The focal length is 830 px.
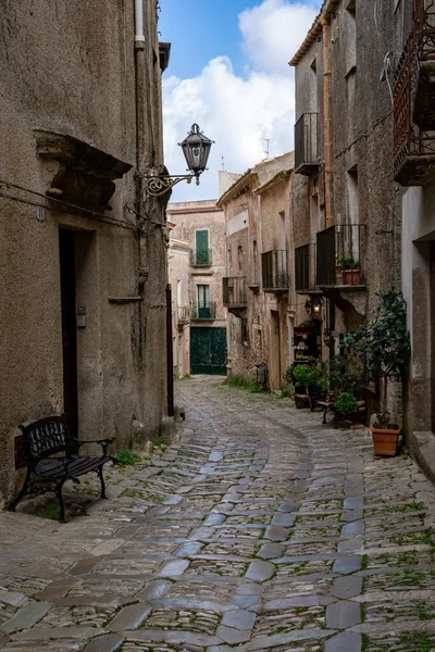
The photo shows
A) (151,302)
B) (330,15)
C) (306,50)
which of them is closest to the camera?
(151,302)

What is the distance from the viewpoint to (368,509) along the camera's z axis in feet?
25.9

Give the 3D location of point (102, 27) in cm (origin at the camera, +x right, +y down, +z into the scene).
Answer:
(-145, -378, 1058)

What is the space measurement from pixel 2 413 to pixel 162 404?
18.9ft

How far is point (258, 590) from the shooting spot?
5.66 metres

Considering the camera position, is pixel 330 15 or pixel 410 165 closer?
pixel 410 165

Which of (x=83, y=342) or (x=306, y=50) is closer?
(x=83, y=342)

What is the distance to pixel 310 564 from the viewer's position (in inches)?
246

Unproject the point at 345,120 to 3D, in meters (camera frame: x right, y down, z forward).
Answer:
(2.37, -3.83, 15.50)

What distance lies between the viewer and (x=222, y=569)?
6152 mm

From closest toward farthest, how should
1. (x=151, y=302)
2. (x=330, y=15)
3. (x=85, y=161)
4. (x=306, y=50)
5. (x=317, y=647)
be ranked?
(x=317, y=647) → (x=85, y=161) → (x=151, y=302) → (x=330, y=15) → (x=306, y=50)

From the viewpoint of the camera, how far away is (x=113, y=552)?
6672mm

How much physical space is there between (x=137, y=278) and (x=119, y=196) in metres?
1.22

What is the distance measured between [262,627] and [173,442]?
788 cm

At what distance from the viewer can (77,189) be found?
9164 mm

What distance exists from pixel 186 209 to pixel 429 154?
134 feet

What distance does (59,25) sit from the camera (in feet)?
29.8

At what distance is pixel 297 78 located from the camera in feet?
72.1

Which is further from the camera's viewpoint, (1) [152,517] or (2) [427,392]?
(2) [427,392]

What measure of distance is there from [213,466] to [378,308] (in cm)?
319

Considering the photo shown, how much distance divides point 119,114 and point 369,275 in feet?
16.3

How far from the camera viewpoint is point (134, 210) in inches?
457

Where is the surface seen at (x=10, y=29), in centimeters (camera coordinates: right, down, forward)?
(-192, -275, 775)
